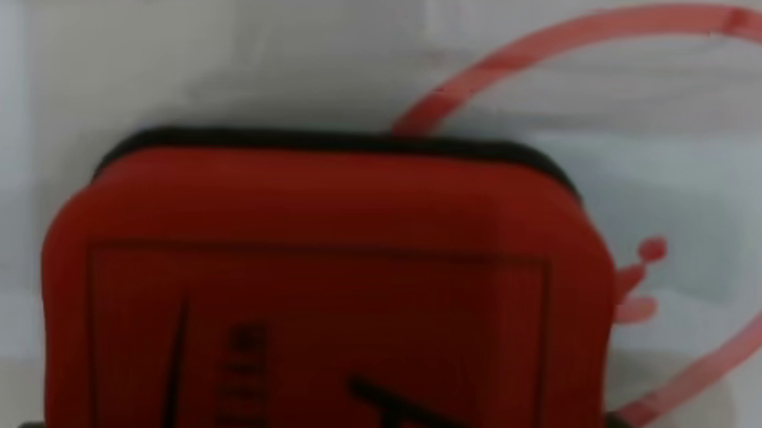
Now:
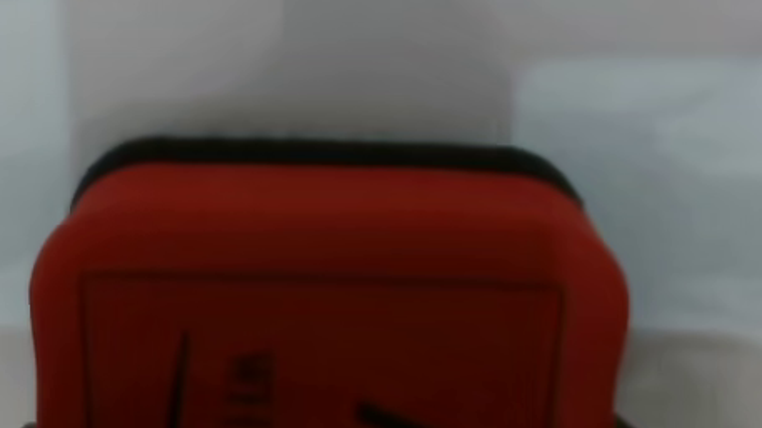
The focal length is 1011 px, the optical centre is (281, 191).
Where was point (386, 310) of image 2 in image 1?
moved
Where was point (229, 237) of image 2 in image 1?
moved
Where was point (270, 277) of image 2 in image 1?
moved
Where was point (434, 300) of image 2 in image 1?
moved
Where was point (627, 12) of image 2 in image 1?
out of view
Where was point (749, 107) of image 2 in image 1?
out of view
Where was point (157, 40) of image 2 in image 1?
out of view
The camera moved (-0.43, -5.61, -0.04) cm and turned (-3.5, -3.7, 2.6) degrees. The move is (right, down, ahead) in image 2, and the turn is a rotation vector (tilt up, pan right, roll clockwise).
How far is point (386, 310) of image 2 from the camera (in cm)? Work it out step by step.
In image 1: it moved, so can't triangulate
Depth by eye: about 9.1 cm
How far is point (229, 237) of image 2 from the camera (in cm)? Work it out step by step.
In image 1: it moved, so can't triangulate
Depth by eye: about 9.0 cm
